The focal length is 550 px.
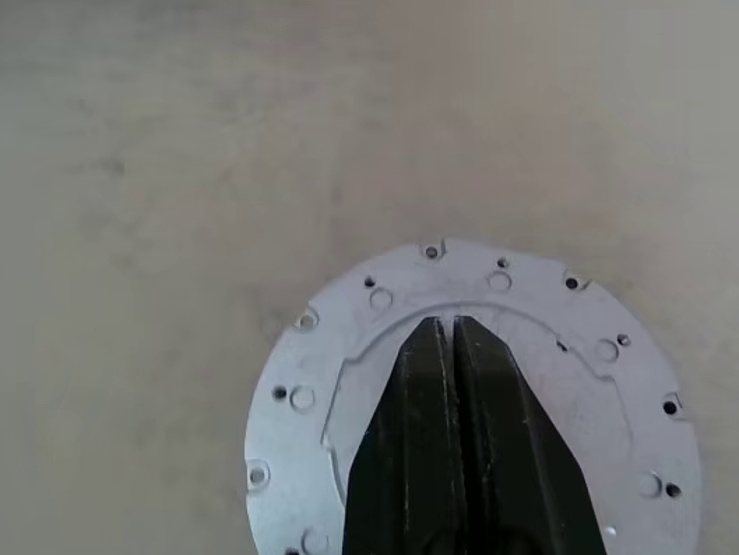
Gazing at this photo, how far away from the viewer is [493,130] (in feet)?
0.561

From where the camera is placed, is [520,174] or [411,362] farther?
[520,174]

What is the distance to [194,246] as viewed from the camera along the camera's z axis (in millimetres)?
153

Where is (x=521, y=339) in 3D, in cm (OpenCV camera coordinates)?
(3.0, 1.2, 10.8)

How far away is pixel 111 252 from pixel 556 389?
0.393 feet

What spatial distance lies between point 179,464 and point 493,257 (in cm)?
8.4

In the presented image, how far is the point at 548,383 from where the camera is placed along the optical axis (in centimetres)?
10.4

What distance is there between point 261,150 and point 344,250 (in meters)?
0.044

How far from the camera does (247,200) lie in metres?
0.160

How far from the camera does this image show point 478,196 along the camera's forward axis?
160 millimetres

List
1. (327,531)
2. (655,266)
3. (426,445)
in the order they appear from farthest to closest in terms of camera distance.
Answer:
(655,266)
(327,531)
(426,445)

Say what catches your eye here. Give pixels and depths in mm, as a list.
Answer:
- lid [366, 326]: 110 mm

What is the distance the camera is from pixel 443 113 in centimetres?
17.5

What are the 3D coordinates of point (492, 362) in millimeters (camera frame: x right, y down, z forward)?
(19, 13, 83)

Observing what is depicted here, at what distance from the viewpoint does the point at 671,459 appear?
0.099 m

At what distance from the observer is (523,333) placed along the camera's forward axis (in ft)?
0.355

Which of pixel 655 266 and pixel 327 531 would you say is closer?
pixel 327 531

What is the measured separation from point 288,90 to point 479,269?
4.01 inches
